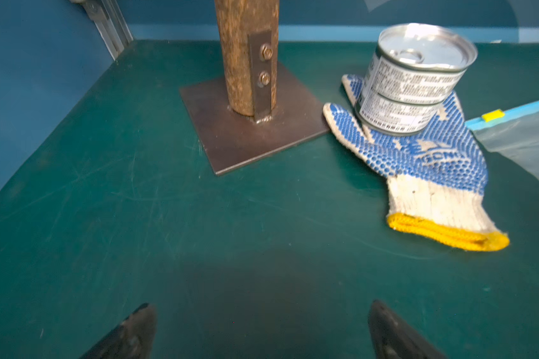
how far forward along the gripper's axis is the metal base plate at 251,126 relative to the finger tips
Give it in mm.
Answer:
The metal base plate at 251,126: 159 mm.
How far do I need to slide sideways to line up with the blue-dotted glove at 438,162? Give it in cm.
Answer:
15.1 cm to the right, roughly.
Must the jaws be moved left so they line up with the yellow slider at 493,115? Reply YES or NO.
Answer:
NO
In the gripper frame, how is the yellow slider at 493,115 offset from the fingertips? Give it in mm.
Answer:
Move 224 mm to the right, 51 mm up and 149 mm forward.
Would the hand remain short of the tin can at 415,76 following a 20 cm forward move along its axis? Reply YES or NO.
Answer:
NO
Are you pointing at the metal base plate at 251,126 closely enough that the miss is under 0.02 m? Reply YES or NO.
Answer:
NO
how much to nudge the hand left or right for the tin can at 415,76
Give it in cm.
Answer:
Estimate: 11.6 cm to the right.
